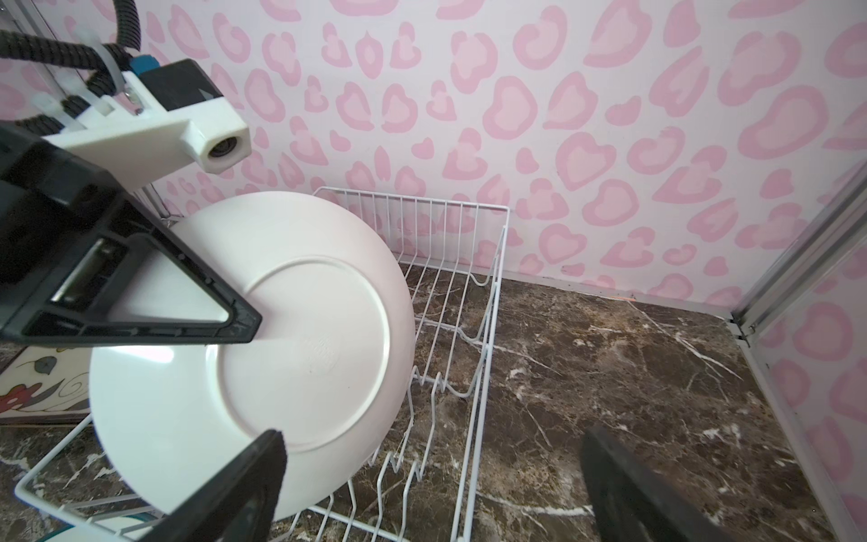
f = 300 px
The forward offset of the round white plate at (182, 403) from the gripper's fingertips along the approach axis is 0.040 m.
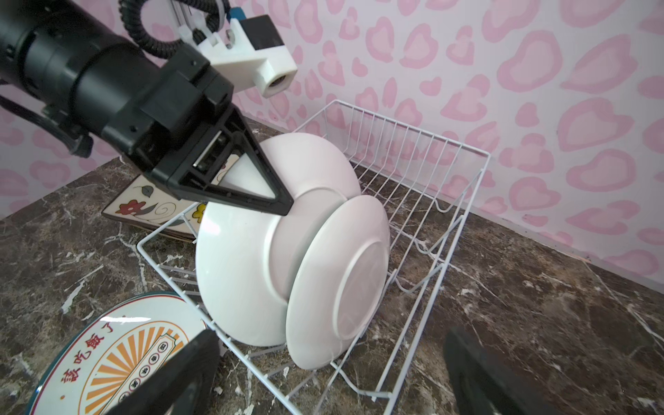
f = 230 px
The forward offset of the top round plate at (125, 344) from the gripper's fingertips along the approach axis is 0.140 m.
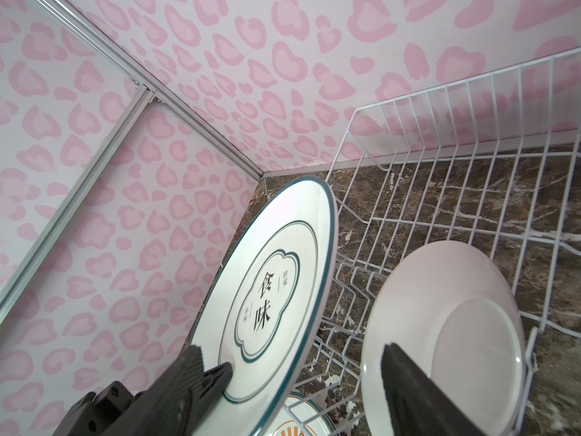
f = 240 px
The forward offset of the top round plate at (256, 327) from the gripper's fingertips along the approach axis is 0.071 m.
